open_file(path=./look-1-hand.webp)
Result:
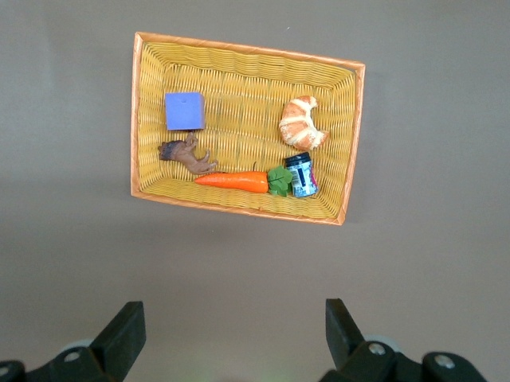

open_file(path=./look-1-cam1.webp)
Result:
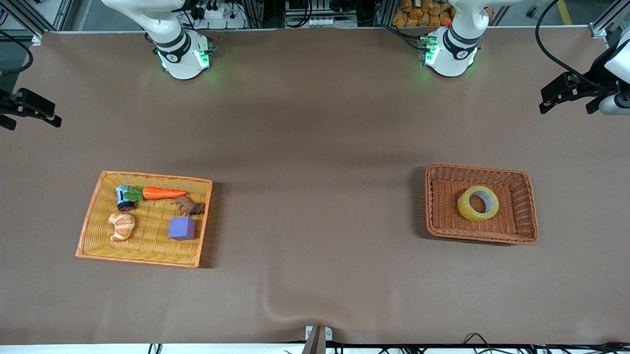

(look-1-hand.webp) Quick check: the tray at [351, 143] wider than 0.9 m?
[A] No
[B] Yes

[A] No

